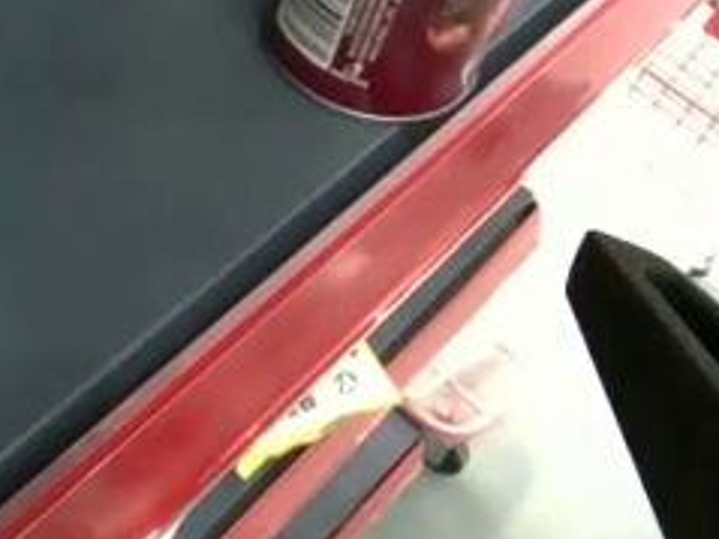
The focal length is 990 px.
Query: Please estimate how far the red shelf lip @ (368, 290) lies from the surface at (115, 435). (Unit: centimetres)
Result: 9.8
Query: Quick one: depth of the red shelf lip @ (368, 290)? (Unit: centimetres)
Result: 29.0
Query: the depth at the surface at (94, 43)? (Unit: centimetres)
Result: 28.3
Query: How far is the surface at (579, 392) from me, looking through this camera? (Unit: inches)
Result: 57.2
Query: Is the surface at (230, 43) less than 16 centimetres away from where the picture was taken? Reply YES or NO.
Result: NO
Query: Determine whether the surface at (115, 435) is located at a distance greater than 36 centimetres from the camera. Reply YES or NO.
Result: NO
